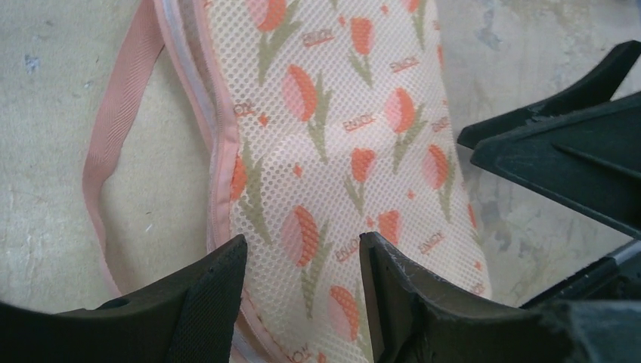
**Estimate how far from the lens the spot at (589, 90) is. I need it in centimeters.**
Approximately 22 centimeters.

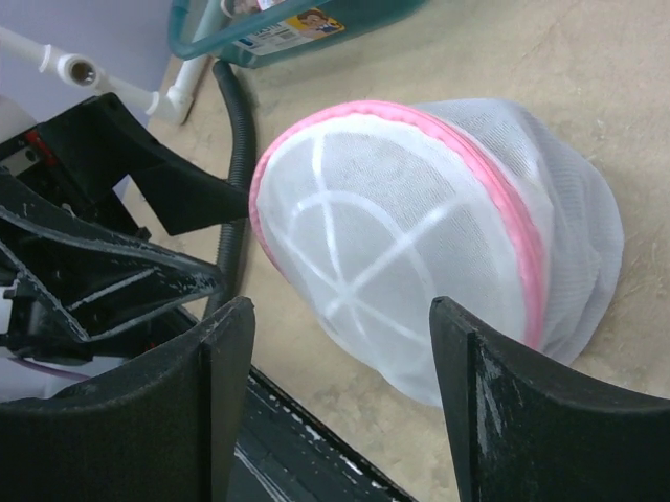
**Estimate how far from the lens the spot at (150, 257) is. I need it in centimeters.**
Approximately 23 centimeters.

